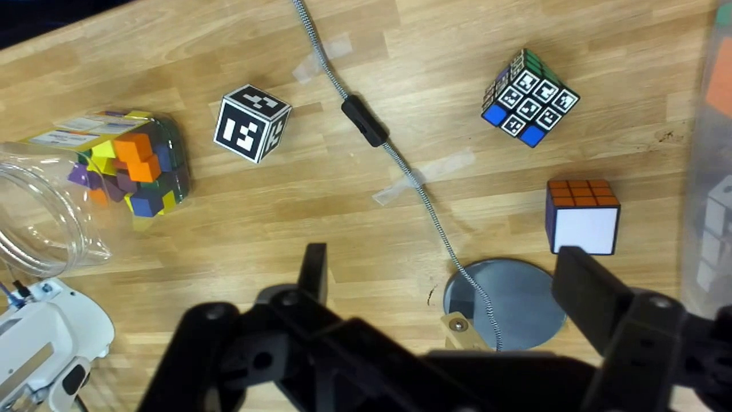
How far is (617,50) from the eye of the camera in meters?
0.38

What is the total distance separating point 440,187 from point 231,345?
399mm

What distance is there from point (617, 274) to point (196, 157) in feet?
1.73

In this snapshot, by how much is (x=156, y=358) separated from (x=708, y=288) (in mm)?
840

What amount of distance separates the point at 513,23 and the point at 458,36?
0.05 metres

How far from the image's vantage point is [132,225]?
488 millimetres

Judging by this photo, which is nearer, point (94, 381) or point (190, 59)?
point (190, 59)

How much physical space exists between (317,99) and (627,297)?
38.9cm

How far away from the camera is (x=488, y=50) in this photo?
399mm

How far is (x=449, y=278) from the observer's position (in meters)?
0.54

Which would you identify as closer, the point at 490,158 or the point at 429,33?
the point at 429,33

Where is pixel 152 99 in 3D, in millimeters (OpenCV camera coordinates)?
(-259, -132, 509)

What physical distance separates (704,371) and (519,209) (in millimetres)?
369

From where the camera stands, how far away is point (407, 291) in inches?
22.16

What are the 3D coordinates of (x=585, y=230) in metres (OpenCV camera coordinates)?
(0.208, 0.021, 0.397)

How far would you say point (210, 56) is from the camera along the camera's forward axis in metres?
0.47

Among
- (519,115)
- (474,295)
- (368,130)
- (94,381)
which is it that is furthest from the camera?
(94,381)

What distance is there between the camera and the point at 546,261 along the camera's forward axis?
0.49 metres

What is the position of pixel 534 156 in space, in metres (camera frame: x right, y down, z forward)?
(0.175, -0.054, 0.437)

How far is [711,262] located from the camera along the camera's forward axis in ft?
1.34

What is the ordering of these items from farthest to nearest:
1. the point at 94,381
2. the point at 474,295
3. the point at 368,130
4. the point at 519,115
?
the point at 94,381 > the point at 474,295 > the point at 368,130 > the point at 519,115

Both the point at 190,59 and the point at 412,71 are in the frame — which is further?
the point at 190,59

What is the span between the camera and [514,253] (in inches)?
19.58
